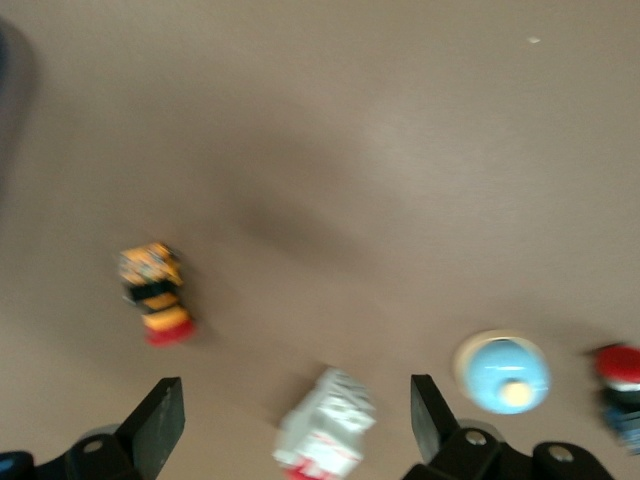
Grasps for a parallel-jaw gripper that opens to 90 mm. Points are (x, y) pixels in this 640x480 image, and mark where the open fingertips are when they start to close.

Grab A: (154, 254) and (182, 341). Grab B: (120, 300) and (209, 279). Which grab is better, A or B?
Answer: B

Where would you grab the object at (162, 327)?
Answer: [[129, 246], [198, 332]]

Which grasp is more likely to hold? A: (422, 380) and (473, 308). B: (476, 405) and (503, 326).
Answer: B

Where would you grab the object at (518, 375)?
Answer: [[454, 392], [544, 342]]

